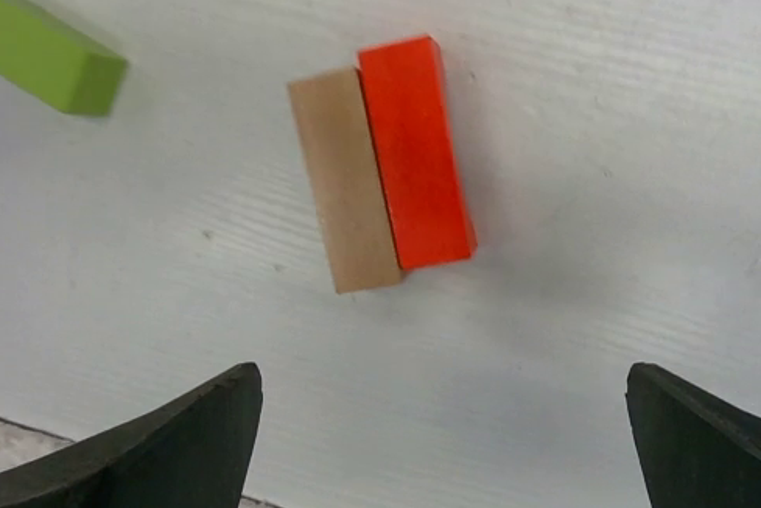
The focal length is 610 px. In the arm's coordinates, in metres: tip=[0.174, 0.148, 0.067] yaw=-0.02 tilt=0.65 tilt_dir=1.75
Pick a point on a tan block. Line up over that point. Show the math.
Tan block: pixel (344, 179)
Going straight down, the gripper lands at: (484, 282)
Error right in the image ~ -0.046 m
Error up in the image ~ 0.039 m
Image right, in the arm's axes = (cos(yaw), sin(yaw)) = (cos(-0.02), sin(-0.02)) = (1.000, -0.020)
Image up, in the arm's axes = (-sin(yaw), cos(yaw)) = (0.020, 1.000)
Move = error right * image right + error up * image up = -0.046 * (1.000, -0.020) + 0.039 * (0.020, 1.000) = (-0.045, 0.040) m
New position = tip + move = (0.174, 0.148) + (-0.045, 0.040) = (0.129, 0.188) m
Length of the move = sqrt((-0.045)**2 + 0.040**2) = 0.060 m
Lined up to begin with (within 0.02 m)? 0.060 >= 0.02, so no
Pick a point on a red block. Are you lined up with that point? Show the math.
Red block: pixel (417, 151)
Going straight down, the gripper lands at: (484, 282)
Error right in the image ~ -0.020 m
Error up in the image ~ 0.049 m
Image right, in the arm's axes = (cos(yaw), sin(yaw)) = (cos(-0.02), sin(-0.02)) = (1.000, -0.020)
Image up, in the arm's axes = (-sin(yaw), cos(yaw)) = (0.020, 1.000)
Move = error right * image right + error up * image up = -0.020 * (1.000, -0.020) + 0.049 * (0.020, 1.000) = (-0.019, 0.049) m
New position = tip + move = (0.174, 0.148) + (-0.019, 0.049) = (0.155, 0.197) m
Length of the move = sqrt((-0.019)**2 + 0.049**2) = 0.053 m
Lined up (within 0.02 m)? 0.053 >= 0.02, so no
